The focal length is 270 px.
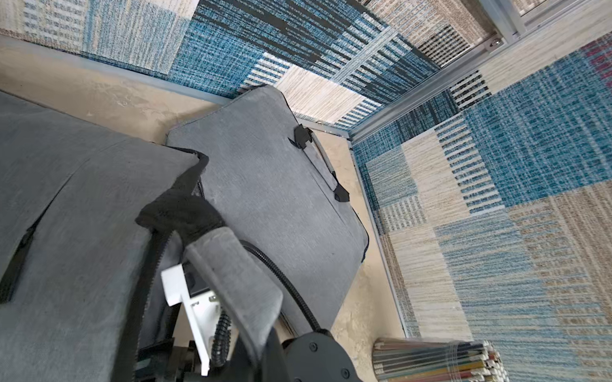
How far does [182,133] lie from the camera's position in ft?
1.274

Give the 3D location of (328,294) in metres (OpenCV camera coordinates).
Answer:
(0.035, 0.167, 0.480)

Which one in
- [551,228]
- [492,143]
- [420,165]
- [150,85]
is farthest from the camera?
[420,165]

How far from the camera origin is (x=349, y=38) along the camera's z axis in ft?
1.706

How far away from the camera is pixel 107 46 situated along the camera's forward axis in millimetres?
371

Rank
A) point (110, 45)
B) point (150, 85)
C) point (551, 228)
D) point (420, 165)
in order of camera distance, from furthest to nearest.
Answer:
point (420, 165)
point (551, 228)
point (150, 85)
point (110, 45)

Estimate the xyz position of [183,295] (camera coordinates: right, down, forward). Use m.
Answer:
(-0.092, 0.074, 0.193)

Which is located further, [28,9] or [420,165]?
[420,165]

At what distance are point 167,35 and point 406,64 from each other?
1.643 ft

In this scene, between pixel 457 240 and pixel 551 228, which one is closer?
pixel 551 228

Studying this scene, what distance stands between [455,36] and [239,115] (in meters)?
0.467

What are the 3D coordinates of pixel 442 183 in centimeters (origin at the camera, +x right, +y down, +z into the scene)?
(32.6, -1.7, 72.5)

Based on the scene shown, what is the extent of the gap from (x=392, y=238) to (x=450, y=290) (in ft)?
0.565

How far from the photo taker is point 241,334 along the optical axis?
0.252ft

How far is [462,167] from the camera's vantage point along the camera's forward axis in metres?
0.693

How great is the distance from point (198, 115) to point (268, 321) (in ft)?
1.476

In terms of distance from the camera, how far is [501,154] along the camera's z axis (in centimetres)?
64.0

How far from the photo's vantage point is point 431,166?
0.743 meters

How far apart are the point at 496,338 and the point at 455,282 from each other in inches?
4.58

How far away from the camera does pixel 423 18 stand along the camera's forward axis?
1.743ft

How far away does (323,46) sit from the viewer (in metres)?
0.518

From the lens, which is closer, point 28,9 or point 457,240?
point 28,9

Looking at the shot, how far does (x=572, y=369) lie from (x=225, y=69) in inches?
31.05
